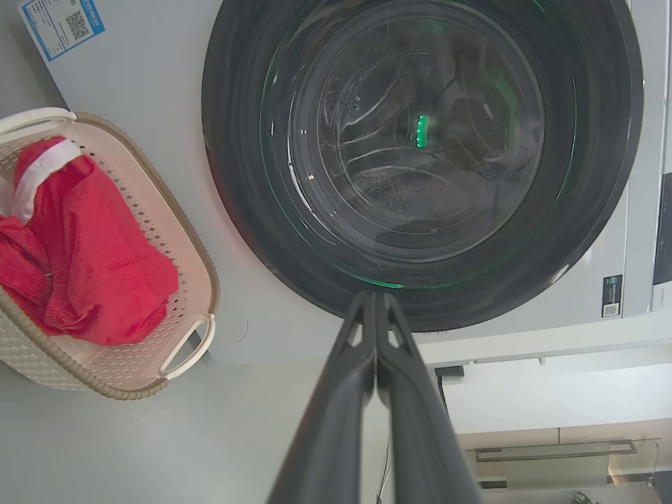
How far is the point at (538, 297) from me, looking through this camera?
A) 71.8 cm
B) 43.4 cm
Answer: B
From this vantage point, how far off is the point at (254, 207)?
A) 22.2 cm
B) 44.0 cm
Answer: B
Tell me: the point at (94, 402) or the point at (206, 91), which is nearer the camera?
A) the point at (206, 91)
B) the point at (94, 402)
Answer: A
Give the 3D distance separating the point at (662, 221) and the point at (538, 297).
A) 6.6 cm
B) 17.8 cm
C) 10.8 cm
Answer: B
